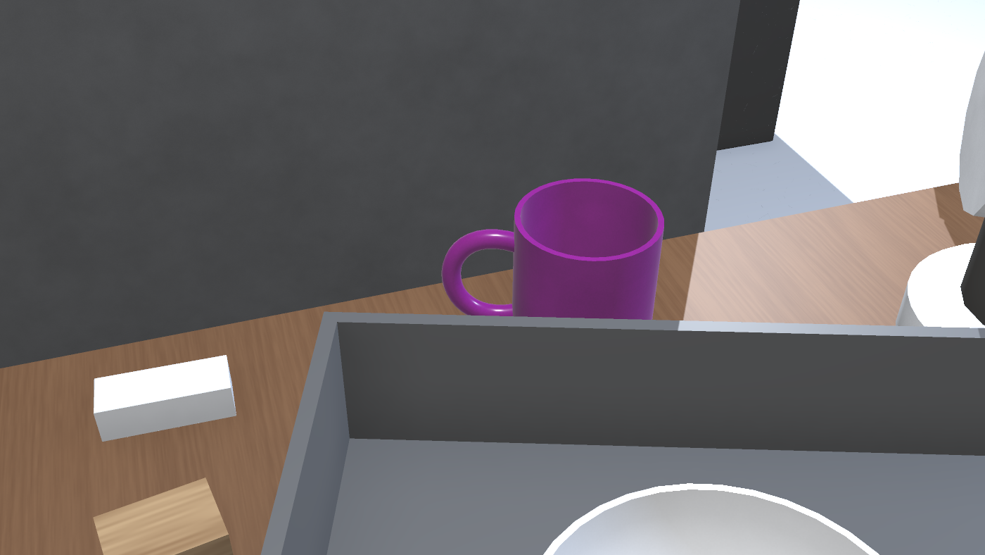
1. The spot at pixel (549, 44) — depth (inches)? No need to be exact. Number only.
36
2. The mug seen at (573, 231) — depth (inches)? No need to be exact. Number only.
22
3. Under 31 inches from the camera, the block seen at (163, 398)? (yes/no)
yes
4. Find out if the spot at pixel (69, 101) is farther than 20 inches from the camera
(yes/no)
yes
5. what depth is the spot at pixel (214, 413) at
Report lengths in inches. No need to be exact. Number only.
20
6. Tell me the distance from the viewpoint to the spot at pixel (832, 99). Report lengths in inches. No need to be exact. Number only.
99
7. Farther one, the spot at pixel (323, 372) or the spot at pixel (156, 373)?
spot at pixel (156, 373)
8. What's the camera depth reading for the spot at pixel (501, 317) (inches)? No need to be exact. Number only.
18
